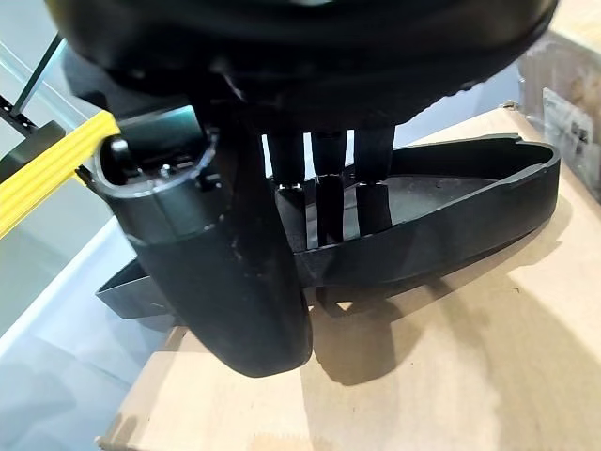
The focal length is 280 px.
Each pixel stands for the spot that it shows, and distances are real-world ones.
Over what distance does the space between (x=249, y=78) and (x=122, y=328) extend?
0.864ft

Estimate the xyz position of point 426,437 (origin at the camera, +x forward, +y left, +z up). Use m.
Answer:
(0.091, -0.041, -0.066)

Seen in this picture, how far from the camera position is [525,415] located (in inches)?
3.17

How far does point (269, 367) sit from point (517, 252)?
112mm

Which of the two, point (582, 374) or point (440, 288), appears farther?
point (440, 288)

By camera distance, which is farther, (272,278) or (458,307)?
(458,307)

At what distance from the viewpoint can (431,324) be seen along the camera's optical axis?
0.374ft

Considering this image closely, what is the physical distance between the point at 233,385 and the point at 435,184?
0.171 metres

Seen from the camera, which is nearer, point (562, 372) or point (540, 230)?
point (562, 372)

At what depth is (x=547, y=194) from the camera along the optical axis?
0.109 m

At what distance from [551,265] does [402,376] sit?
0.071m

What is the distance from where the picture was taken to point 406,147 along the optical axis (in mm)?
195

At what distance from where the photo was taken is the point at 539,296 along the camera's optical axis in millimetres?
100

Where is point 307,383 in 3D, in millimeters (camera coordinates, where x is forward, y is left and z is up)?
(127, -4, -68)

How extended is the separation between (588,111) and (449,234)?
0.094 meters

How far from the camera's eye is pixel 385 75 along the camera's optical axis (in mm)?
53

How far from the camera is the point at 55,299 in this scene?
22.0 cm

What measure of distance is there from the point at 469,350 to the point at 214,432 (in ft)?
0.409

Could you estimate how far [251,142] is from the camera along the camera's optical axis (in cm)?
6.4

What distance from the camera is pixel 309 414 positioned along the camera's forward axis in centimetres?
11.8

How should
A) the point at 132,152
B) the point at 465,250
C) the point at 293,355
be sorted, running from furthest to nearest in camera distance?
the point at 465,250 > the point at 293,355 > the point at 132,152

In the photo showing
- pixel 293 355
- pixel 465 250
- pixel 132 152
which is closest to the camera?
pixel 132 152

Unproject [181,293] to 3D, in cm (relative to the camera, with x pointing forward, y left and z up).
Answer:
(6.0, 2.5, -1.3)
